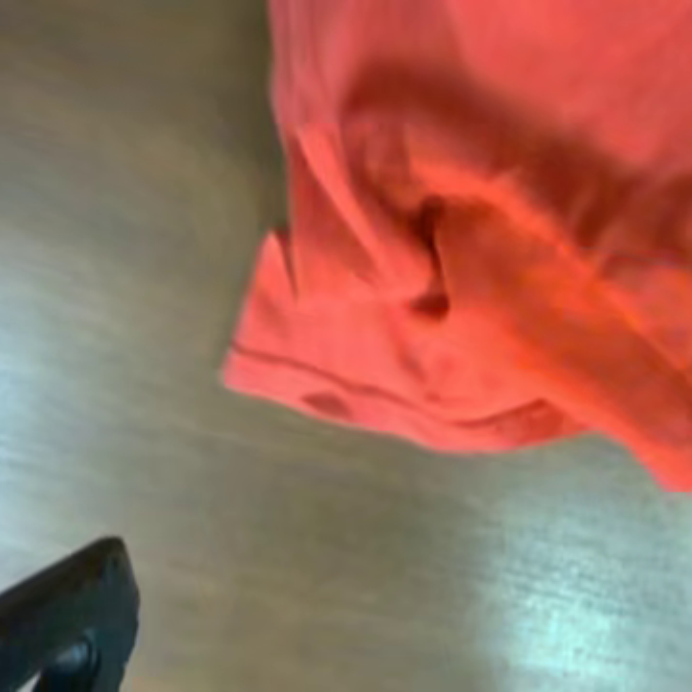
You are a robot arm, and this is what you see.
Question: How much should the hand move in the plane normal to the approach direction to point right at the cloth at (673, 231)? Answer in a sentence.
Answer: In the wrist camera view, aligning the jaws with the cloth takes a move of 79 mm right and 15 mm up.

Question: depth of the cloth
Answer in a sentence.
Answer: The distance from the camera to the cloth is 210 mm.

